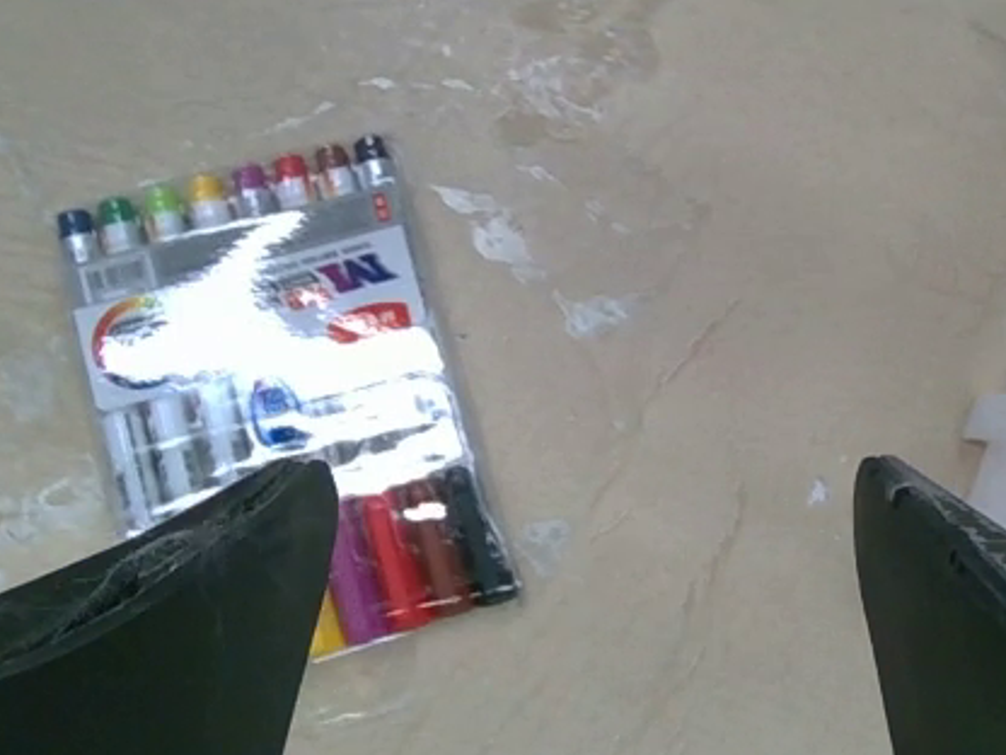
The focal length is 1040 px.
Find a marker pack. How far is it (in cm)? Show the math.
Pixel: (255, 323)
Edge pixels: (105, 459), (448, 359)
Apparent size = √((448 - 105)² + (459 - 359)²) = 357 px
Real size ≈ 9.7 cm
Depth = focal length · real size / apparent size = 1040 · 9.7 / 357 = 28.3 cm
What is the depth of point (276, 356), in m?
0.290
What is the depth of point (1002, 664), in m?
0.090
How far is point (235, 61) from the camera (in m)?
0.313
